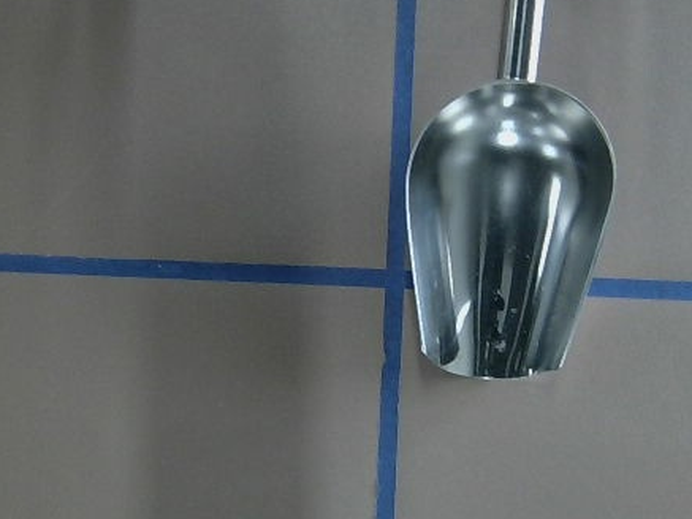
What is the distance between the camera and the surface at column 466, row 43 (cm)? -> Its depth is about 39.2 centimetres.
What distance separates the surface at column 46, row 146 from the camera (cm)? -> Looks like 40.3 centimetres.
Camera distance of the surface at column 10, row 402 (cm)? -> The camera is 39.9 centimetres from the surface at column 10, row 402.
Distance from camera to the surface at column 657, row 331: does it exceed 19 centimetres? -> yes
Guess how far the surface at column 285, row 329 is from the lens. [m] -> Approximately 0.392 metres.
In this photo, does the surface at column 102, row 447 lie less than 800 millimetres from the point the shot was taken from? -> yes
